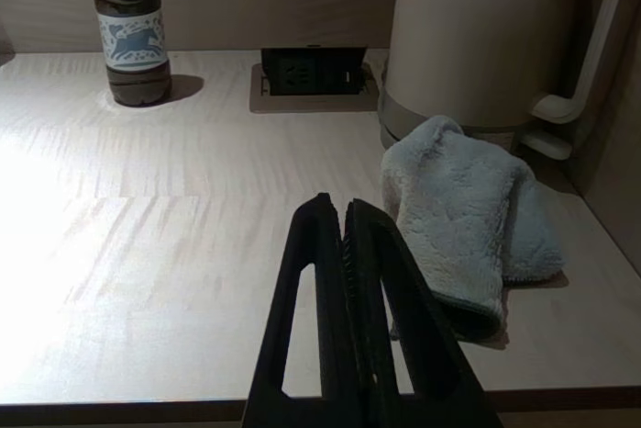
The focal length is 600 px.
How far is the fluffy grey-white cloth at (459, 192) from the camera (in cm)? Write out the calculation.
Physical span ≈ 12.0 cm
Endpoints: (421, 124), (510, 282)
Span in the image = √((510 - 421)² + (282 - 124)²) = 181 px
Distance = focal length × physical span / span in the image = 600 × 12.0 / 181 = 39.8 cm
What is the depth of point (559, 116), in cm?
43.9
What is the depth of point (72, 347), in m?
0.35
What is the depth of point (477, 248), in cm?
36.4
